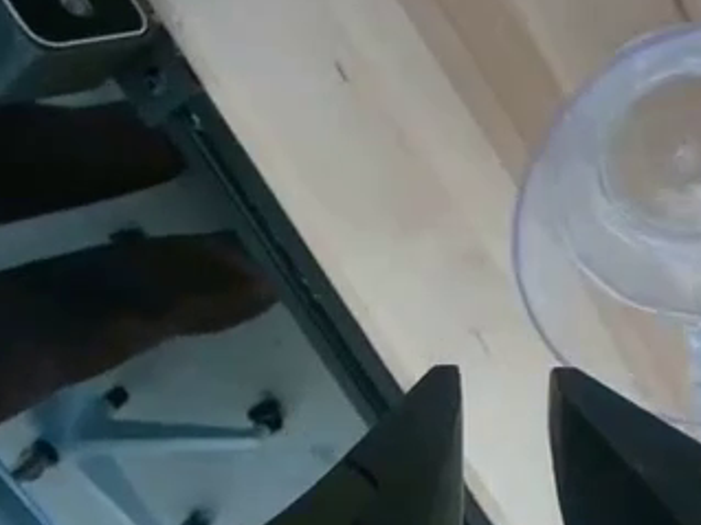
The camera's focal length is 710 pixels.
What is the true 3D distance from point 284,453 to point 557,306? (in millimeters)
The distance is about 1254 mm.

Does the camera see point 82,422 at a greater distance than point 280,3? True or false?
True.

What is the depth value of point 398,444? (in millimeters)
I'd estimate 77 mm.

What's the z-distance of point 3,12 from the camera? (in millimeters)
That's 189 mm.

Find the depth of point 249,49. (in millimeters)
Around 225 mm.

